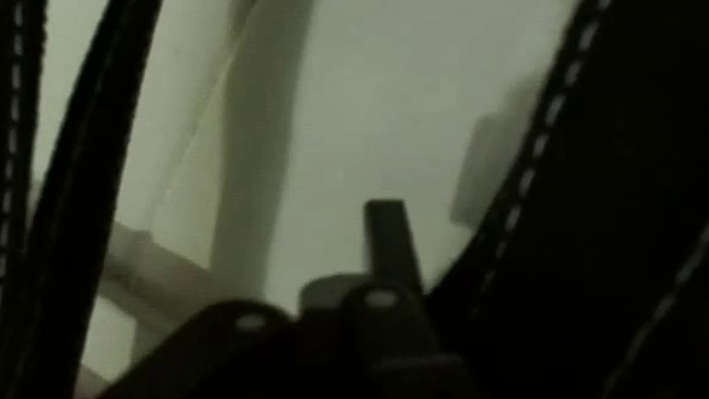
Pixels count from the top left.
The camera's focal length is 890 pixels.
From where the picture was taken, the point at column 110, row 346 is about 21.2 centimeters away.
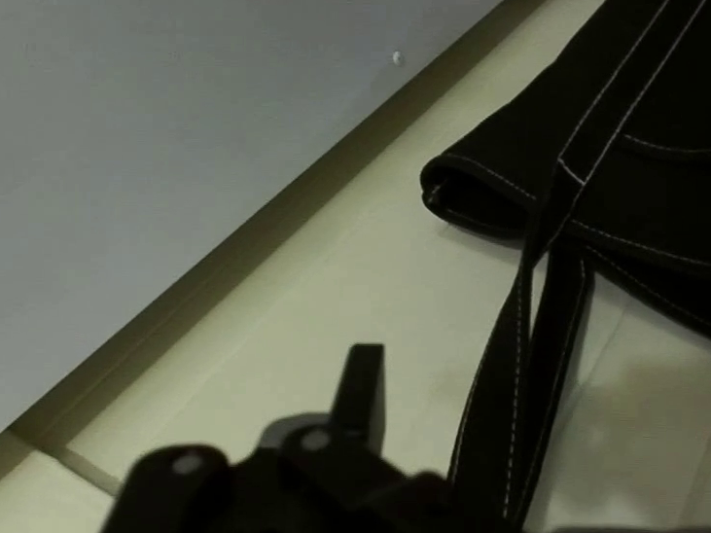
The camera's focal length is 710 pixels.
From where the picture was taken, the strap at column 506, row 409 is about 39.3 centimeters away.
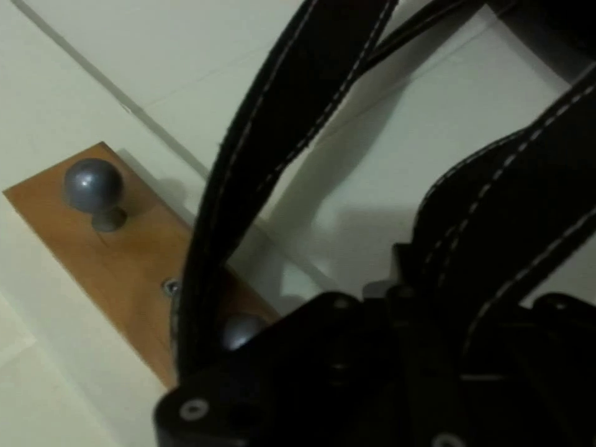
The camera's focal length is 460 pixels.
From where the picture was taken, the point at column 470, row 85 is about 29.6 centimeters away.
